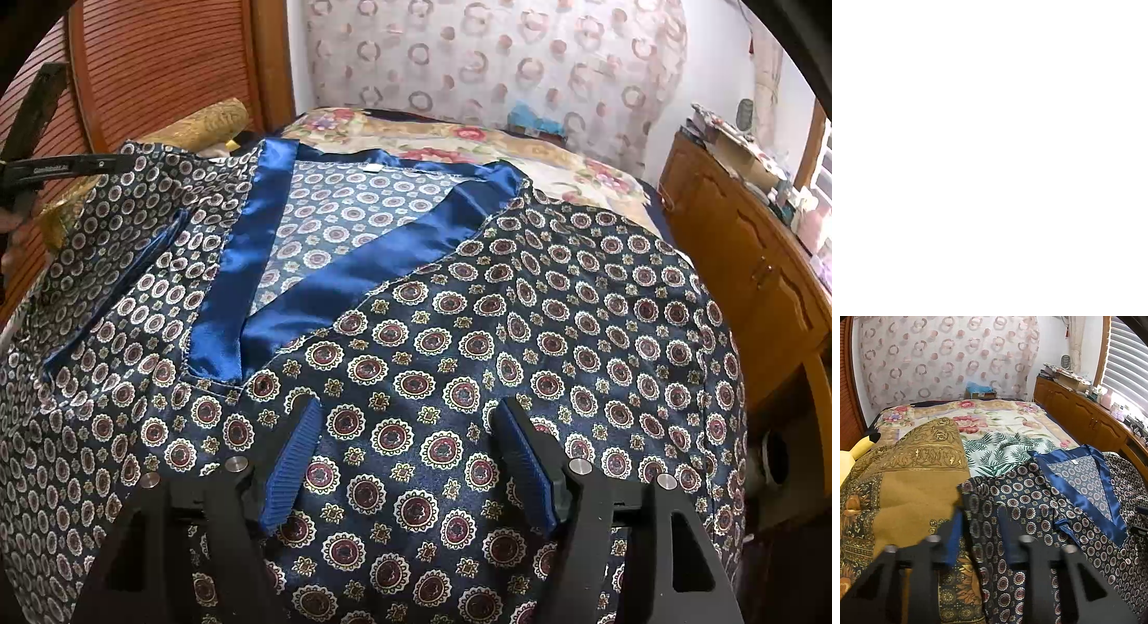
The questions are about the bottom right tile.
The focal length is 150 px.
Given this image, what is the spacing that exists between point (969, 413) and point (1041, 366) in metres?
1.54

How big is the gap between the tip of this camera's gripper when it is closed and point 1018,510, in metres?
0.07

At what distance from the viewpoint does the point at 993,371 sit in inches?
60.19

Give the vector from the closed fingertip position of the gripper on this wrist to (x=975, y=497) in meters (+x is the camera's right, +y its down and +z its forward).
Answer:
(-0.005, -0.013, 0.000)

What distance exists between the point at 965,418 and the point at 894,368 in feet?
4.03

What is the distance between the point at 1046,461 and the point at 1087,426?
138.7 cm

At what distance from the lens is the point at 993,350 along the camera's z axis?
4.349 feet

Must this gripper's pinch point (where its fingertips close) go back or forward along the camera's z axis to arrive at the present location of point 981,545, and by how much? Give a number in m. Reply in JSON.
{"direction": "back", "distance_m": 0.025}

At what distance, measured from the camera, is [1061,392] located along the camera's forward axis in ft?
4.72

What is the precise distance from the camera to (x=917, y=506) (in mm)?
115

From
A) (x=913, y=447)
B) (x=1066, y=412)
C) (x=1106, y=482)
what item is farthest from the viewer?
(x=1066, y=412)

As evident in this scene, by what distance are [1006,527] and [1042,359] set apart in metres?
2.29

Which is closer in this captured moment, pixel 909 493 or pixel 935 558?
pixel 935 558

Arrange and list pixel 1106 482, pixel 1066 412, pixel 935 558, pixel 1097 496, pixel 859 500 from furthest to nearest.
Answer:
1. pixel 1066 412
2. pixel 1106 482
3. pixel 1097 496
4. pixel 859 500
5. pixel 935 558

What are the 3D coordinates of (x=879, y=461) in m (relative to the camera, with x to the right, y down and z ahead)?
(-0.151, -0.012, 0.148)

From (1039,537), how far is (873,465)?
0.23 meters

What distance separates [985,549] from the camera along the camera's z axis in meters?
0.11

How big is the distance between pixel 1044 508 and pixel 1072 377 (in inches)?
67.25

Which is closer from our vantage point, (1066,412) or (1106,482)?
(1106,482)

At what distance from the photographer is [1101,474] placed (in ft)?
0.86

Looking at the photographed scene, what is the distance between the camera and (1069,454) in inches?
11.59

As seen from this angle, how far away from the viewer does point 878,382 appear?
105.7 cm

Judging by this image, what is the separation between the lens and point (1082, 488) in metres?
0.23

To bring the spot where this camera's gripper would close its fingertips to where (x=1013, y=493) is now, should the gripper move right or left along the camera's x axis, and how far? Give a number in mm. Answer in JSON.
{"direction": "right", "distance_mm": 37}

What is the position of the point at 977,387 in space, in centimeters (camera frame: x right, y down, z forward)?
(-18.4, -100.5, 156.5)

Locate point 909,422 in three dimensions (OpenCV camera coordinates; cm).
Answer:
(-55.9, -32.5, 81.5)

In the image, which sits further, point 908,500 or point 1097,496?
point 1097,496
